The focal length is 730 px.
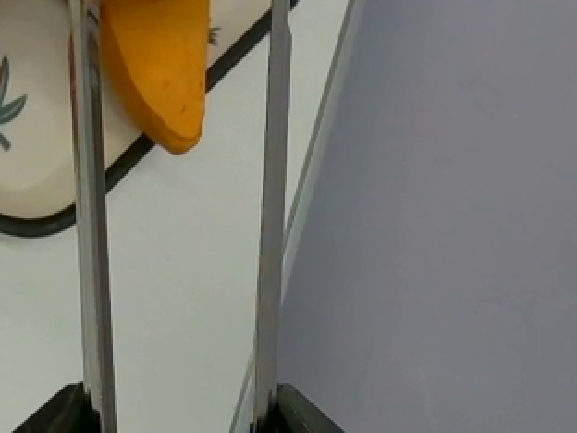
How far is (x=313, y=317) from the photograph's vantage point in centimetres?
46.6

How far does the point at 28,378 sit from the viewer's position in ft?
1.071

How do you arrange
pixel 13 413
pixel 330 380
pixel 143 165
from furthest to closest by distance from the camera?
1. pixel 330 380
2. pixel 143 165
3. pixel 13 413

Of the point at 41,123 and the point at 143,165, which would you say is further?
the point at 143,165

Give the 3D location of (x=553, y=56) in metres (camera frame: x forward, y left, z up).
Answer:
(0.432, -0.144, 0.087)

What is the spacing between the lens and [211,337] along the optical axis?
1.327 feet

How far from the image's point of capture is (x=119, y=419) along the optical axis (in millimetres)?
361

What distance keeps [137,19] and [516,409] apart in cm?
25.6

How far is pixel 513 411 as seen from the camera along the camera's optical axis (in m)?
0.365

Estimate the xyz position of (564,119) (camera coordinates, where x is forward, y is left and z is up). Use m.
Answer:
(0.412, -0.144, 0.050)

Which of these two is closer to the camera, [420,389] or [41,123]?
[41,123]

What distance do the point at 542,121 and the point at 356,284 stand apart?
137mm

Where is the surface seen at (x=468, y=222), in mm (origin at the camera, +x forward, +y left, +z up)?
(424, -99, -5)

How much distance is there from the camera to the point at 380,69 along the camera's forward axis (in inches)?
20.22

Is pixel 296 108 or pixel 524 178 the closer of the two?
pixel 524 178

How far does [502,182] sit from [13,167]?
0.260 m

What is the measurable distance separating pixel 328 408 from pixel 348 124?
192mm

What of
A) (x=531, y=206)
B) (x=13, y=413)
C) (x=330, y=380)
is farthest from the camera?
(x=330, y=380)

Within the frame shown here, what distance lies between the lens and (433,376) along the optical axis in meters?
0.400

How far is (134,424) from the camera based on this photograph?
0.366m

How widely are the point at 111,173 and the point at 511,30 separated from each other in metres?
0.255

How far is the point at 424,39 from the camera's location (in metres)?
0.500

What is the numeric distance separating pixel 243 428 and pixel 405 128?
0.697 feet
